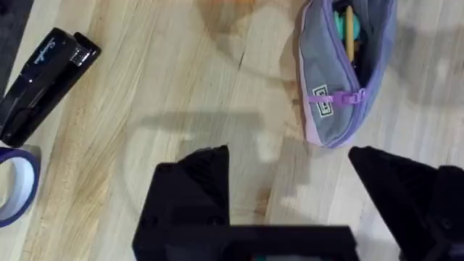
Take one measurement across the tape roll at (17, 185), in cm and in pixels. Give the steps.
Physical span ≈ 9.1 cm
Edge pixels: (19, 149), (19, 217)
Span in the image = 217 − 149 = 68 px
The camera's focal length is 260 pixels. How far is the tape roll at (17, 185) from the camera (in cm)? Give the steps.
Distance = focal length × physical span ÷ span in the image = 260 × 9.1 ÷ 68 = 34.8 cm
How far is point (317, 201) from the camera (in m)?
0.388
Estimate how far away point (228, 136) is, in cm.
38.7
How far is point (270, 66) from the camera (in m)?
0.395
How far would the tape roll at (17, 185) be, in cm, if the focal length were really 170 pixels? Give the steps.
Distance = focal length × physical span ÷ span in the image = 170 × 9.1 ÷ 68 = 22.8 cm
